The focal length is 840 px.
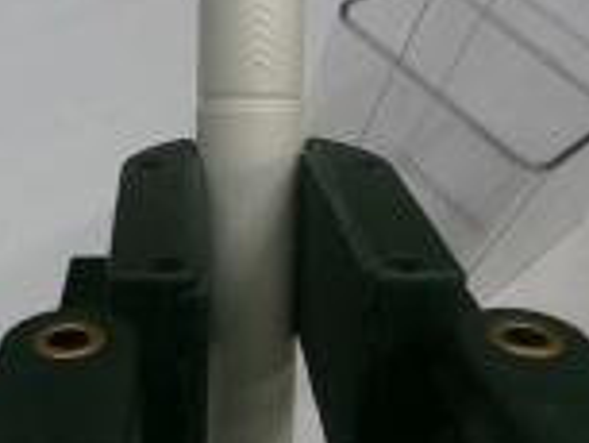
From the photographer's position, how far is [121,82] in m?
0.32

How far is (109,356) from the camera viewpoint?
6.7cm

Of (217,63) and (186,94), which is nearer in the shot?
(217,63)

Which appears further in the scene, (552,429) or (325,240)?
(325,240)

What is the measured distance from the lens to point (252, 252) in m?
0.11

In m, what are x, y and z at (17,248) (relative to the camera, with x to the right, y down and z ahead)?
(-0.089, 0.009, 0.258)

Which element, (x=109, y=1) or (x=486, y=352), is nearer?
(x=486, y=352)

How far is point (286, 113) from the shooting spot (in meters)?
0.10

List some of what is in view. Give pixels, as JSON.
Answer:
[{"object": "clear box", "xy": [533, 78]}]

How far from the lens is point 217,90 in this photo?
0.325 feet

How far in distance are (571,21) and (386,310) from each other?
244 mm

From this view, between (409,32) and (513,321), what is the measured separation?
167 millimetres

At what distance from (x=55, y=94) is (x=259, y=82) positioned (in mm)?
226

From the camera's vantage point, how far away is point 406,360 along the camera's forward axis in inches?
3.07

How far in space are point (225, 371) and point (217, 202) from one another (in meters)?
0.02

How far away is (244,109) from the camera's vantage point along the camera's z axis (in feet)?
0.32

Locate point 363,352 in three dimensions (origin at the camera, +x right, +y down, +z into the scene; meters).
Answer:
(0.006, 0.012, 0.078)

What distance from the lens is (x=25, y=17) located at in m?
0.33
